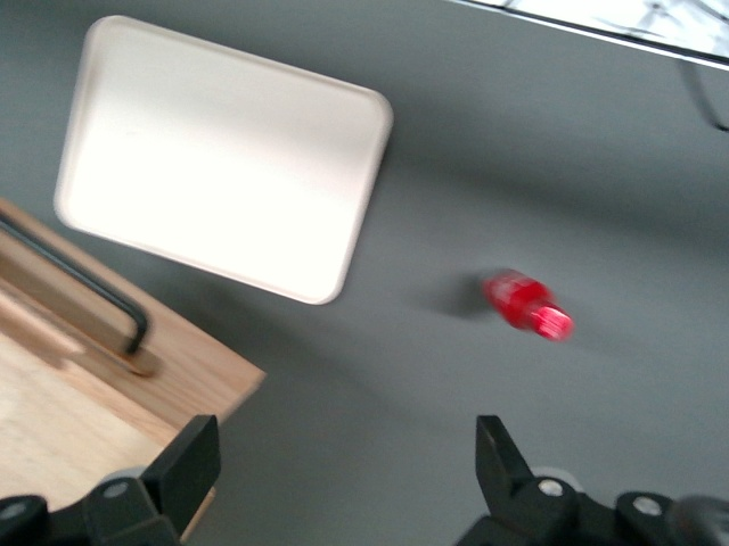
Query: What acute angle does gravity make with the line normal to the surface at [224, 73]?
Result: 0 deg.
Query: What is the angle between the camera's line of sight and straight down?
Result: 8 deg.
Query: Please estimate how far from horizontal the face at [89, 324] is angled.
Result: 80 deg.
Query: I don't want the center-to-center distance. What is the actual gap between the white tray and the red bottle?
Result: 16.4 centimetres.
